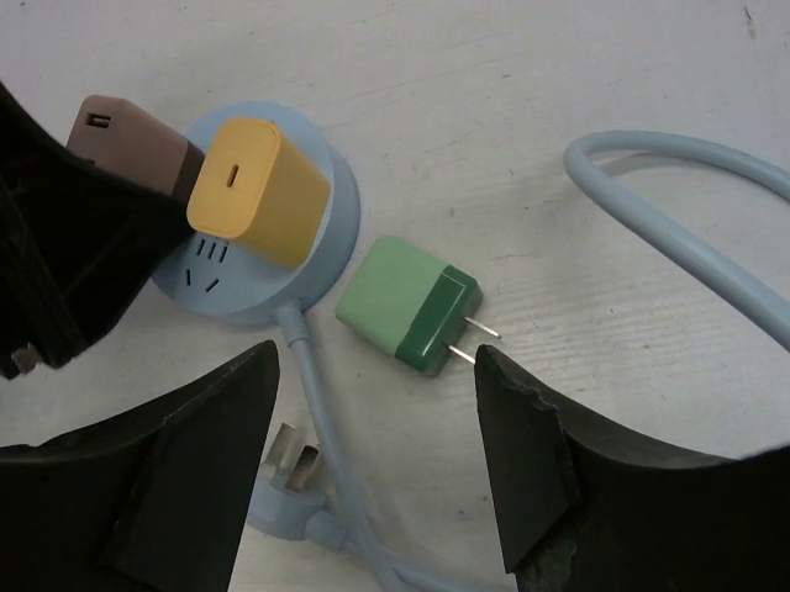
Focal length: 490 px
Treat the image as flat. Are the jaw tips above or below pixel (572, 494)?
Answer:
above
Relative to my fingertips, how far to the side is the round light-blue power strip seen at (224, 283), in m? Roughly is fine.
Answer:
left 0.07 metres
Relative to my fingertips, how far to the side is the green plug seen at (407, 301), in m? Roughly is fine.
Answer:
right 0.01 metres
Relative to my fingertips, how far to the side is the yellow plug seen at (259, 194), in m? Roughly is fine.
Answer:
left 0.04 metres
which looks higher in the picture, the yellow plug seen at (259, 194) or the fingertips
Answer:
the yellow plug seen at (259, 194)
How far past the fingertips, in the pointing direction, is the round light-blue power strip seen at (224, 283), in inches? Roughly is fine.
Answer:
2 inches
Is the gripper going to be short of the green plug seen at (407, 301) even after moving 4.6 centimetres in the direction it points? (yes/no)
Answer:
no
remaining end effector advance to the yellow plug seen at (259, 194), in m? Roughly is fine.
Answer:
0.05 metres
